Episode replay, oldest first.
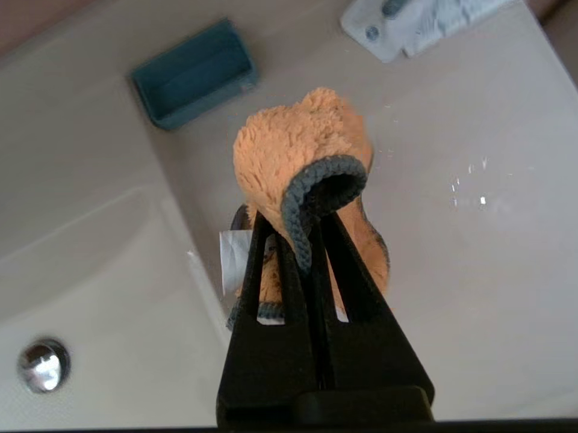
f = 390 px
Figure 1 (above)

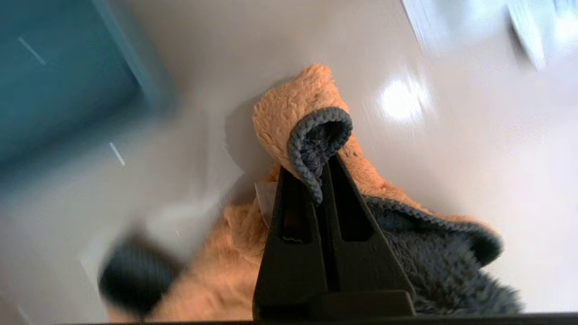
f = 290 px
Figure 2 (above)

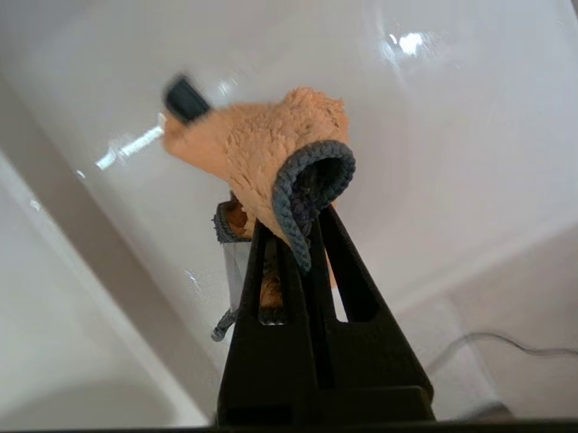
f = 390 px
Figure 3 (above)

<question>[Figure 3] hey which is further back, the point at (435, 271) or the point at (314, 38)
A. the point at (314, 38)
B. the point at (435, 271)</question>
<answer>B</answer>
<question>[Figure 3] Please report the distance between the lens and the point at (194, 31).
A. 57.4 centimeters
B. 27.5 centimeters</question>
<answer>B</answer>
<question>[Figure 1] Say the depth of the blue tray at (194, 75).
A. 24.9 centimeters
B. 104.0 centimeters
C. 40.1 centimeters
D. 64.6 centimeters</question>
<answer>C</answer>
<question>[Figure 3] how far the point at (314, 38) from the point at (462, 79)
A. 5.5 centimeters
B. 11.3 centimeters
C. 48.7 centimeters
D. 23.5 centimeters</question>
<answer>B</answer>
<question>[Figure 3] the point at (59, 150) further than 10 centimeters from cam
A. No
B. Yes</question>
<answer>B</answer>
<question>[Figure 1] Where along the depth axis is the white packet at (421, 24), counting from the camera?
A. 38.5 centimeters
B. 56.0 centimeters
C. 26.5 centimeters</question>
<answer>A</answer>
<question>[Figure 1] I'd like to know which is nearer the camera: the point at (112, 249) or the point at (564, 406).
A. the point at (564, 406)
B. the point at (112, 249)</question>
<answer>A</answer>
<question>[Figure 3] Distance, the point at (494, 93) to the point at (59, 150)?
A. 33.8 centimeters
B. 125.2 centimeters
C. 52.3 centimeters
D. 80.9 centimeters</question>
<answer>A</answer>
